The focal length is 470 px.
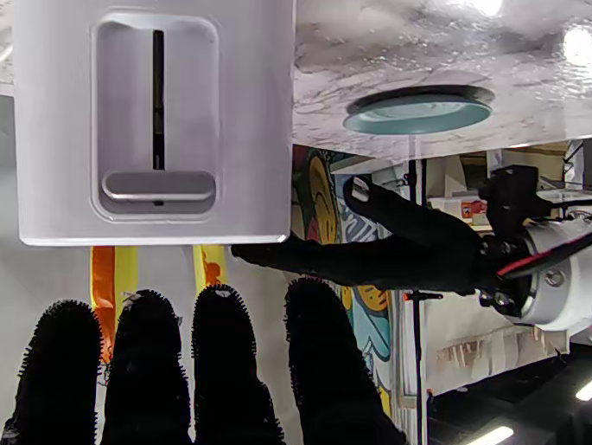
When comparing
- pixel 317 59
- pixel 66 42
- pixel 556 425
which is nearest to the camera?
pixel 66 42

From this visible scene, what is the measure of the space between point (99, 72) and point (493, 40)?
0.36 metres

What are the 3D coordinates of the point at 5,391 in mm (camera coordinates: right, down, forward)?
(-477, 278, 740)

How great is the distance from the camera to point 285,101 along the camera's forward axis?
0.739ft

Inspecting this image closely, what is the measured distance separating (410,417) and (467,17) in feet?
4.20

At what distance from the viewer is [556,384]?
545.3cm

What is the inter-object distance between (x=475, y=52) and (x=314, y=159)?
2.928 feet

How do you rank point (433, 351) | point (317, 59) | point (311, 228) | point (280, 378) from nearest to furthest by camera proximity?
point (317, 59) < point (280, 378) < point (311, 228) < point (433, 351)

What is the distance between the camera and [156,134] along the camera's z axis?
20.2cm

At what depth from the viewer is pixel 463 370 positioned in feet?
9.11

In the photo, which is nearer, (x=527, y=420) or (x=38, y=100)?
(x=38, y=100)

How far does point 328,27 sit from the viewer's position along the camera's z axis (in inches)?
15.02

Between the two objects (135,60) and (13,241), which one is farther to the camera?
(13,241)

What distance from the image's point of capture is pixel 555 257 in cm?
34.1

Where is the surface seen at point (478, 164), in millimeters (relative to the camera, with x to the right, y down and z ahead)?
(1015, -332, 2761)

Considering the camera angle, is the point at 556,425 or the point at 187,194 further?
the point at 556,425

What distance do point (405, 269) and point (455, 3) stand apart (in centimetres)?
19.5

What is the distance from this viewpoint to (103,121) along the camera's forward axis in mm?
192

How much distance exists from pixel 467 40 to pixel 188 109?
310 millimetres

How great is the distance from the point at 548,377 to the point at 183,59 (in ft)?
20.70

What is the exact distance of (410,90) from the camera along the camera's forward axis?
1.852 feet

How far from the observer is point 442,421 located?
15.806 feet

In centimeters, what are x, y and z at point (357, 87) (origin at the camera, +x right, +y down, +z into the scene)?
(6.8, -15.4, 54.2)
